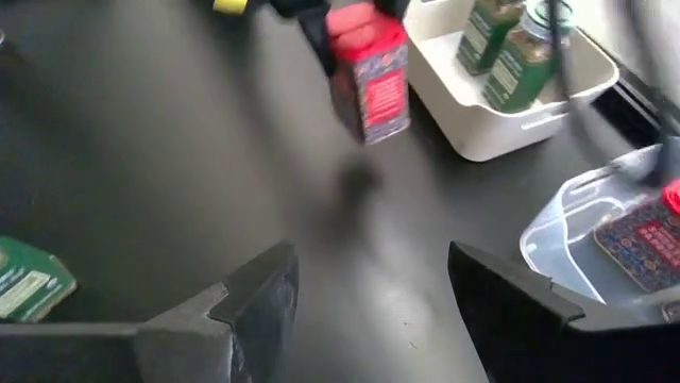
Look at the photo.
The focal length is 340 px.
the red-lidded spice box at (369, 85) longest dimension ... 3.4 inches
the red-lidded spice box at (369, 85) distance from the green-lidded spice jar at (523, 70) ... 6.9 inches
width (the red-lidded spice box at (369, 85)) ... 2.1 inches
